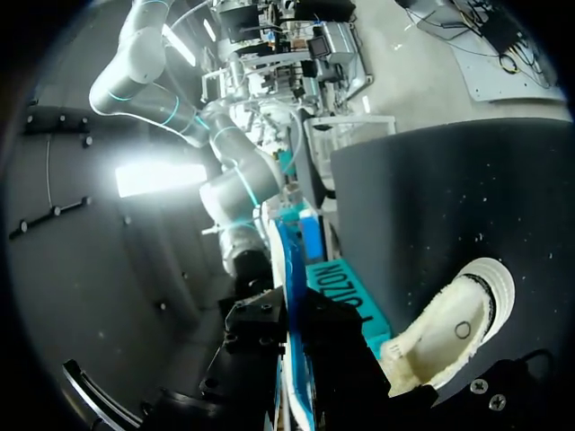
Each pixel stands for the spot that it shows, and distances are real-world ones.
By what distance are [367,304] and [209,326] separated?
12.261 feet

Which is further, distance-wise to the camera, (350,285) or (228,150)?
(350,285)

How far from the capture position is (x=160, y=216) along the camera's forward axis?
8.952 feet

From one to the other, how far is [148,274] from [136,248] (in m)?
0.463

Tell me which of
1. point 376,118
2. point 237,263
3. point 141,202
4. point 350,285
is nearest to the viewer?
point 237,263

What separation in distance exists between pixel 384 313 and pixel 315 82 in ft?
10.567

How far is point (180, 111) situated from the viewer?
39.1 cm

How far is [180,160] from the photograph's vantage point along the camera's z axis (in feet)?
11.082

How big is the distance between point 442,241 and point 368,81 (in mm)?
1707

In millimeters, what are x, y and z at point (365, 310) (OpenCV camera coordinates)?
(182, 226, 418)

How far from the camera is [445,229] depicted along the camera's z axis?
171mm

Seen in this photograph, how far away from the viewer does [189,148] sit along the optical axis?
12.096 ft

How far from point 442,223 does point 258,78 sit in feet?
13.811

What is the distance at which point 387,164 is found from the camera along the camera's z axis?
0.930 ft

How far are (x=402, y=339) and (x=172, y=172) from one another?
283.4cm

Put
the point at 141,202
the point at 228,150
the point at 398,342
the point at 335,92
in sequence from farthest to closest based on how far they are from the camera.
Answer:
the point at 141,202
the point at 335,92
the point at 228,150
the point at 398,342

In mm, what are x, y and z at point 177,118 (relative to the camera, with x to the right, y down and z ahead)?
(-323, -284, 402)

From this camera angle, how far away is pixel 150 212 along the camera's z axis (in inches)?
97.13

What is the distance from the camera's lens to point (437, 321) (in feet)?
0.424

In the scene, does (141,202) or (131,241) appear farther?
(141,202)

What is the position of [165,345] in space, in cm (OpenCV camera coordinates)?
(-205.2, 200.9, 204.0)

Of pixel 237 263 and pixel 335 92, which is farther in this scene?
pixel 335 92

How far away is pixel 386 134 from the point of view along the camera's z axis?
4.214 ft
